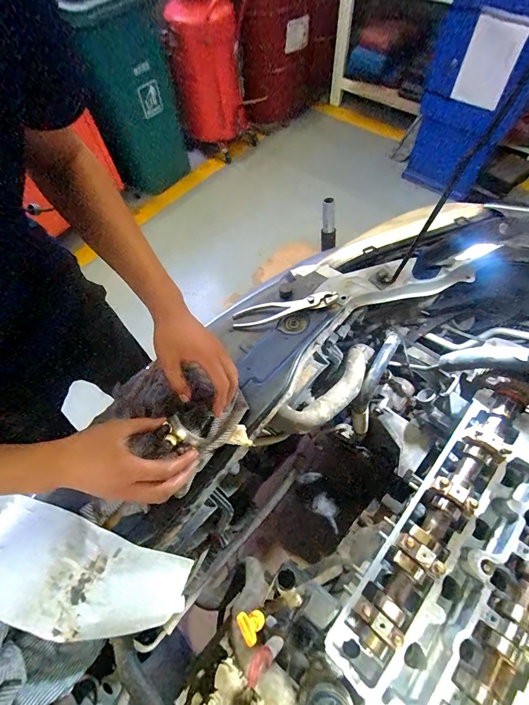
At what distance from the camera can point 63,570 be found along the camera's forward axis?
0.414 m

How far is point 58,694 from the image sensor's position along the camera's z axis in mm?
383

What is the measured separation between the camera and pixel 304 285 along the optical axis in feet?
2.154

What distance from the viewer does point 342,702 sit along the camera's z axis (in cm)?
37.2

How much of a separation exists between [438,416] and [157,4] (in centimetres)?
232.7

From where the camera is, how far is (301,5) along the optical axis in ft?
6.065

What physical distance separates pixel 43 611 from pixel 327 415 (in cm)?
45.5

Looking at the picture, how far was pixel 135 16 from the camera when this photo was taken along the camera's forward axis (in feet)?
5.491

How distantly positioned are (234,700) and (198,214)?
220.6 centimetres

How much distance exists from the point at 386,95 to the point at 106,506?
251.1 cm

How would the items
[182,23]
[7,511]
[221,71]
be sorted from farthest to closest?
[221,71] → [182,23] → [7,511]

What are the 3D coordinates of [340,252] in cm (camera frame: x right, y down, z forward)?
(15.5, -20.5, 67.4)

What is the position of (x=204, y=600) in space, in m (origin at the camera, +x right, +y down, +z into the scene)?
(-0.145, 0.595, 0.791)

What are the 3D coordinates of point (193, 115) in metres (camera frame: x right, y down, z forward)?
(-0.427, -1.435, 1.990)

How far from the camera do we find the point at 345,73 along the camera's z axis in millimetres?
2184

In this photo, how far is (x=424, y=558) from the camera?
15.79 inches

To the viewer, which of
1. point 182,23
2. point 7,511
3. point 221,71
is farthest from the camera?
point 221,71

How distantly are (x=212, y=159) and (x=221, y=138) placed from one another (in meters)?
0.143

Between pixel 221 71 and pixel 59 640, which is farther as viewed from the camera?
pixel 221 71

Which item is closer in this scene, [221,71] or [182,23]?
[182,23]

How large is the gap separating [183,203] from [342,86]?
1338mm

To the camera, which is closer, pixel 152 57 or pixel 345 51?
pixel 152 57

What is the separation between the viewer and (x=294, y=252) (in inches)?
69.48
